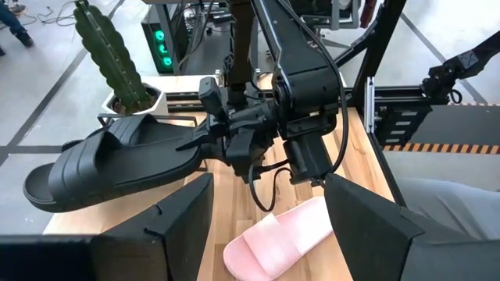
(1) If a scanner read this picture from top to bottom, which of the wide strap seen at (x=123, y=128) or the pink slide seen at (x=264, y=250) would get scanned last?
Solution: The pink slide
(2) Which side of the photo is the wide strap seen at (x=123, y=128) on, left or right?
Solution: Left
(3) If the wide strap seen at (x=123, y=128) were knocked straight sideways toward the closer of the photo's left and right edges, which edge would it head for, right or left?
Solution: Left
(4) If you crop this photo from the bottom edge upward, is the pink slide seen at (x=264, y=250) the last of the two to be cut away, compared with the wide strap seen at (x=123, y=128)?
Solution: No
